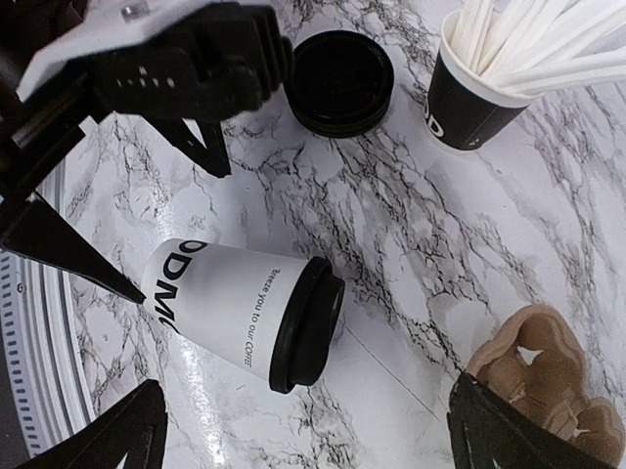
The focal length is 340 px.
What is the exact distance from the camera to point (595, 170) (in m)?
0.270

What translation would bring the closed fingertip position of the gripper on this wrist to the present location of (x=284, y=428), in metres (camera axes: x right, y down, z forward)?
(-0.017, 0.100, 0.138)

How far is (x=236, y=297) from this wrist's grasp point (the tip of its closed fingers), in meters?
0.095

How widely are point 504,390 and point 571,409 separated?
0.063 meters

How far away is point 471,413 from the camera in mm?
79

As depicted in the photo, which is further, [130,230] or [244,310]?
[130,230]

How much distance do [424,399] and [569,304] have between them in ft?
0.538

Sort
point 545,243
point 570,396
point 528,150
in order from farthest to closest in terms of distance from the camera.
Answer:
point 528,150 > point 545,243 > point 570,396

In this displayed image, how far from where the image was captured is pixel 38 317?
26.3cm

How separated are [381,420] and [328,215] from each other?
0.170 metres

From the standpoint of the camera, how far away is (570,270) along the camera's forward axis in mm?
247

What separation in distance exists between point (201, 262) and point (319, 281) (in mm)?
73

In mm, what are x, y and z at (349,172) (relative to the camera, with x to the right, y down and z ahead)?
(38, -50, 280)

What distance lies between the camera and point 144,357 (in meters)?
0.249

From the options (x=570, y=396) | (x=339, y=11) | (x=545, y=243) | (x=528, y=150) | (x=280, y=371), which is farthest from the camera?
(x=339, y=11)

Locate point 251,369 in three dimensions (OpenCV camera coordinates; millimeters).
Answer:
(-30, 78, 179)

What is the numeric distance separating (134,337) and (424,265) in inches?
9.78

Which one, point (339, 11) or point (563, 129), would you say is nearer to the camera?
point (563, 129)

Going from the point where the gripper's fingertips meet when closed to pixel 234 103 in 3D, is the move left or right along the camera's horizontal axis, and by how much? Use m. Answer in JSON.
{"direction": "left", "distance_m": 0.017}

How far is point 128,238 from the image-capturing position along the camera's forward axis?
0.903ft

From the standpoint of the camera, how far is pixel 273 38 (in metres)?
0.075

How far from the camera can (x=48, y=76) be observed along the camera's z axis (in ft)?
0.285

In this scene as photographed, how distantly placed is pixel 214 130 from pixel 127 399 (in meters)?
0.142

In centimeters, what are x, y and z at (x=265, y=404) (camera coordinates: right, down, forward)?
(-3.0, 13.3, 23.7)

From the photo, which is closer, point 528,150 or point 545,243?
point 545,243

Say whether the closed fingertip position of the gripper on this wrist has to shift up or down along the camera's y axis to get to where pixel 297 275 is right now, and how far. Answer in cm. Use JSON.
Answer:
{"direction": "up", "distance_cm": 2.9}

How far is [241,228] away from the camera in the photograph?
27.2 cm
